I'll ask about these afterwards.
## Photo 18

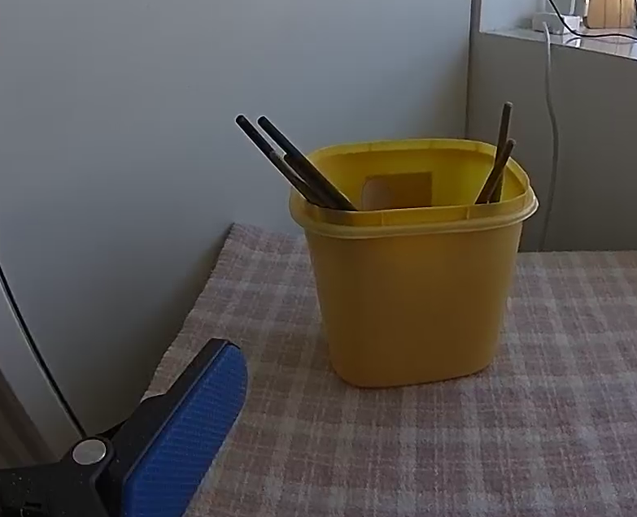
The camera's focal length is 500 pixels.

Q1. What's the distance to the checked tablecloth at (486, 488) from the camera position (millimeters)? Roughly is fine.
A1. 257 millimeters

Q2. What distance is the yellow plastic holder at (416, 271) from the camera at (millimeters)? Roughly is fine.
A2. 276 millimeters

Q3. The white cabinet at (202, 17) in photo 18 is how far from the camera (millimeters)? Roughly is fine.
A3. 398 millimeters

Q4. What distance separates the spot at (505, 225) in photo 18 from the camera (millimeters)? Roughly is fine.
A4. 265 millimeters

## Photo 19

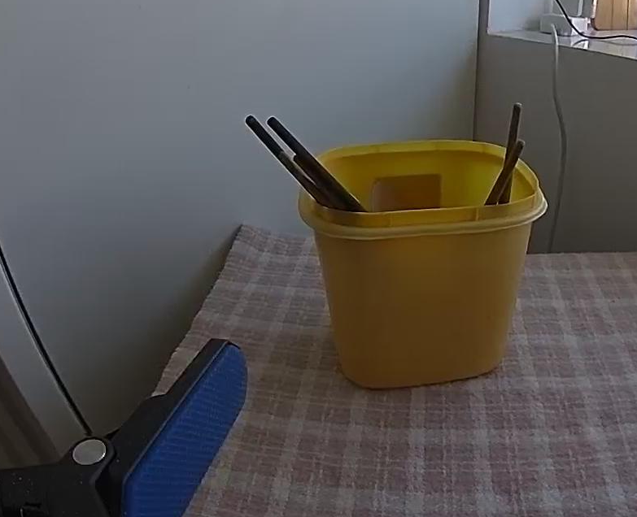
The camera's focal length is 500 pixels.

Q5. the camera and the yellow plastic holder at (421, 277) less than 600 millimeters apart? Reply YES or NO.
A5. YES

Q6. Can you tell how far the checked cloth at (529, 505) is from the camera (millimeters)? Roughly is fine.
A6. 241 millimeters

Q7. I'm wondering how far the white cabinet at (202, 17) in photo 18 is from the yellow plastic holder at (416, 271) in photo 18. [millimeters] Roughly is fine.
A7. 295 millimeters

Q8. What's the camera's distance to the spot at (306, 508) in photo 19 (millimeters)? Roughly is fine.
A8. 263 millimeters

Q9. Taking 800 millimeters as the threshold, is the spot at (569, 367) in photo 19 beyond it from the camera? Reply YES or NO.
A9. NO

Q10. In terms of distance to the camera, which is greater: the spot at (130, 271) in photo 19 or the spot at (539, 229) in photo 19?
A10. the spot at (539, 229) in photo 19

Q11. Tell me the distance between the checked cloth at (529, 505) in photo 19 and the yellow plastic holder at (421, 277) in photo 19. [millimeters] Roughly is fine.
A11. 147 millimeters

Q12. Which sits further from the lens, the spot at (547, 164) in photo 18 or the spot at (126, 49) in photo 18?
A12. the spot at (547, 164) in photo 18

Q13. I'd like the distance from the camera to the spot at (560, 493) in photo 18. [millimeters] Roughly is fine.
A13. 243 millimeters

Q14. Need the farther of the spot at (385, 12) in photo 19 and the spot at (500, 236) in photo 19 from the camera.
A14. the spot at (385, 12) in photo 19

